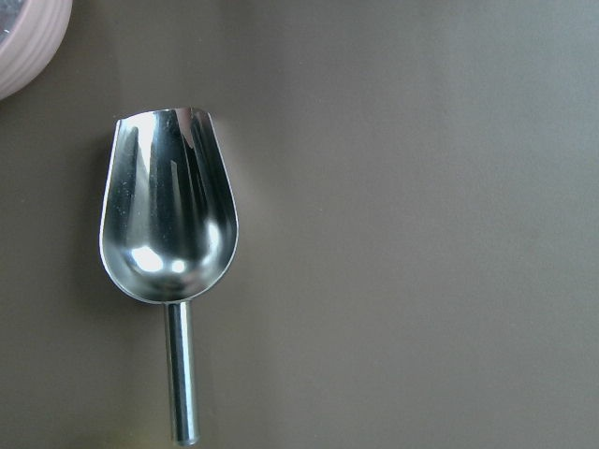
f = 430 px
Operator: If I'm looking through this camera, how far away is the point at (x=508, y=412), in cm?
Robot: approximately 33.1 cm
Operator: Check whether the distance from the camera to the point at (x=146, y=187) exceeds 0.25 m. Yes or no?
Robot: yes
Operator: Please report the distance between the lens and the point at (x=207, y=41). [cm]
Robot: approximately 33.0 cm
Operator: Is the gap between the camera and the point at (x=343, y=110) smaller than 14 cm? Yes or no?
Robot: no
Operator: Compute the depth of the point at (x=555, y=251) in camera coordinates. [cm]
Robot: approximately 32.6 cm
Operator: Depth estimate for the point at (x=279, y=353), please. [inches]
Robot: approximately 13.2 in
